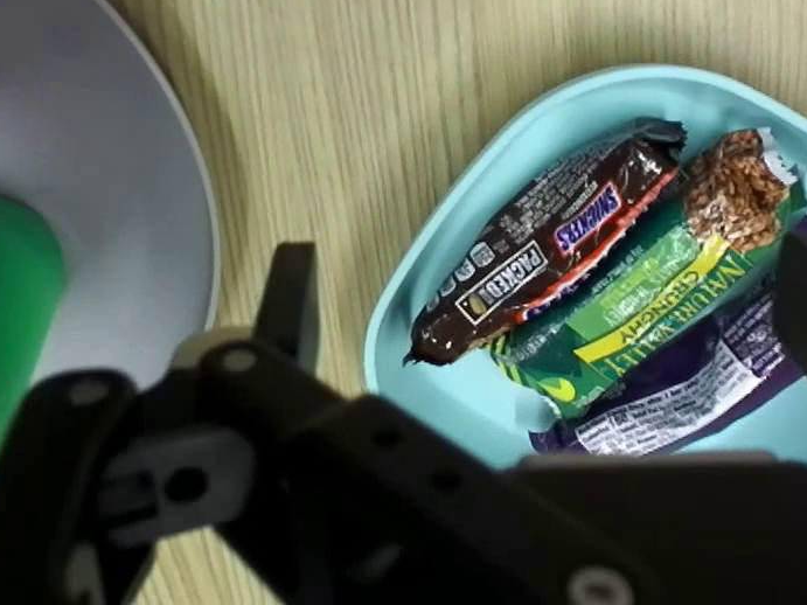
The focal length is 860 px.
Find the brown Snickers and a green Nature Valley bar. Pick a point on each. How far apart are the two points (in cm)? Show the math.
Brown Snickers: at (549, 244), depth ~ 30.1 cm
Green Nature Valley bar: at (649, 296), depth ~ 30.2 cm
Offset across the image ~ 4.0 cm
Depth offset = 30.2 - 30.1 = 0.1 cm
Total distance = sqrt(offset across the image**2 + depth offset**2) = sqrt(4.0**2 + 0.1**2) = 4.0 cm
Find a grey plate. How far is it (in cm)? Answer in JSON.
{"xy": [122, 150], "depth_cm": 30.5}
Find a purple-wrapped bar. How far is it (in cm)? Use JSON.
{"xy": [684, 396], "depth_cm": 31.9}
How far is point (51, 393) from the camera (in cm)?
10.8
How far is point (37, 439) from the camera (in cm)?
10.0
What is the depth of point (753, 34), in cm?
29.1
